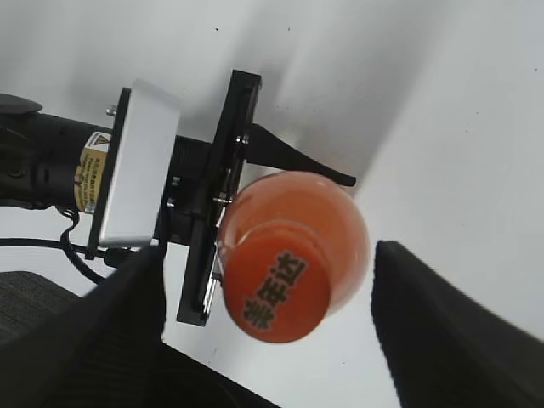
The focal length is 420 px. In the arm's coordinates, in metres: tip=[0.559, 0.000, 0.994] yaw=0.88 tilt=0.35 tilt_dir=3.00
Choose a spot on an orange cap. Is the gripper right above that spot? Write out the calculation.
Orange cap: pixel (276, 285)
Going straight down, the gripper lands at: (270, 275)
Gap right in the picture ~ 0.004 m
Gap up in the picture ~ 0.002 m
Picture right, in the arm's axes = (cos(yaw), sin(yaw)) = (cos(0.88), sin(0.88)) = (0.637, 0.771)
Picture up, in the arm's axes = (-sin(yaw), cos(yaw)) = (-0.771, 0.637)
Move = gap right * picture right + gap up * picture up = 0.004 * (0.637, 0.771) + 0.002 * (-0.771, 0.637) = (0.001, 0.004) m
New position = tip + move = (0.559, 0.000) + (0.001, 0.004) = (0.560, 0.004) m
Distance to move = sqrt(0.001**2 + 0.004**2) = 0.004 m
Lined up (within 0.02 m)? 0.004 < 0.02, so yes
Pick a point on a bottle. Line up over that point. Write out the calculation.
Bottle: pixel (293, 235)
Going straight down, the gripper lands at: (270, 275)
Gap right in the picture ~ 0.008 m
Gap up in the picture ~ 0.014 m
Picture right, in the arm's axes = (cos(yaw), sin(yaw)) = (cos(0.88), sin(0.88)) = (0.637, 0.771)
Picture up, in the arm's axes = (-sin(yaw), cos(yaw)) = (-0.771, 0.637)
Move = gap right * picture right + gap up * picture up = 0.008 * (0.637, 0.771) + 0.014 * (-0.771, 0.637) = (-0.006, 0.015) m
New position = tip + move = (0.559, 0.000) + (-0.006, 0.015) = (0.553, 0.015) m
Distance to move = sqrt((-0.006)**2 + 0.015**2) = 0.016 m
Lined up to begin with (within 0.02 m)? 0.016 < 0.02, so yes
